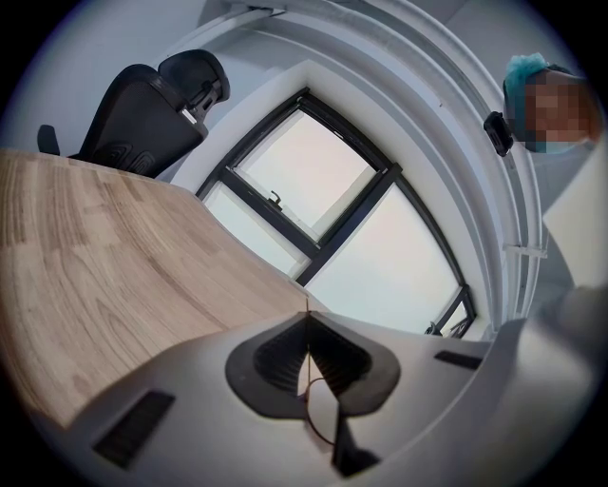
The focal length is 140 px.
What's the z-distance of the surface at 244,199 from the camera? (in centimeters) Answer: ~85.4 centimeters.
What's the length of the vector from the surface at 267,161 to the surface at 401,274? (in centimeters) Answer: ~136.9 centimeters.
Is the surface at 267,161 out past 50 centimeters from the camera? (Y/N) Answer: Y.
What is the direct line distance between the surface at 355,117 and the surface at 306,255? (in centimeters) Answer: ~101.9 centimeters.
